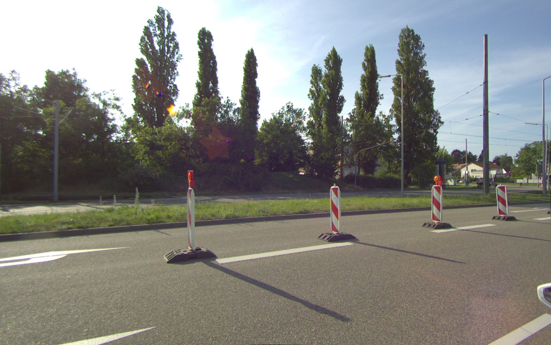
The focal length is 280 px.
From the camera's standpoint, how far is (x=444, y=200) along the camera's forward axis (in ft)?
46.1

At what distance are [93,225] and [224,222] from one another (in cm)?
322

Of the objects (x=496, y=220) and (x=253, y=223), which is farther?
(x=496, y=220)

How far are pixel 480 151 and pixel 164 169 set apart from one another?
2738cm

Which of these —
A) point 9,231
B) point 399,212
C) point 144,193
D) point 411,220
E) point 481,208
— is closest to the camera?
point 9,231

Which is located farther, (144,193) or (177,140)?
(177,140)

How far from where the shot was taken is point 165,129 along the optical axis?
101 ft

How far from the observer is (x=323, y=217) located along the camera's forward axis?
9.38 meters

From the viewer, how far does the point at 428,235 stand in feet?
22.4

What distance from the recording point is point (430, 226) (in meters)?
8.08

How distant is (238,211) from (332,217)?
12.1 ft

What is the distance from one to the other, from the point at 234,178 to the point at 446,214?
2169 cm

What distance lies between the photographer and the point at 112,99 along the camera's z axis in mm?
30031

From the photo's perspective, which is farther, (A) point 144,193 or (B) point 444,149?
(B) point 444,149

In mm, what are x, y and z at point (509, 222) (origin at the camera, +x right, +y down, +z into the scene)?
(7254, 1443, 8840)

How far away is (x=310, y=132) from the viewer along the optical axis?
3561cm

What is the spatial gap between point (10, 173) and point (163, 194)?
14812 millimetres

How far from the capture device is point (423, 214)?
10.1 metres

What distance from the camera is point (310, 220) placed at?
8645mm

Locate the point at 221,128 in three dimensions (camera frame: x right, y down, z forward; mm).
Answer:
(-6011, -4794, 30287)

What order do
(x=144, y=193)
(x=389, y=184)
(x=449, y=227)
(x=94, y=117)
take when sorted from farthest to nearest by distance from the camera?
(x=389, y=184)
(x=94, y=117)
(x=144, y=193)
(x=449, y=227)

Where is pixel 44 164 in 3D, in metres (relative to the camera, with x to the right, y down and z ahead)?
(-23.06, -0.95, 27.98)

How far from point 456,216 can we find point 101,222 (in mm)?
11043
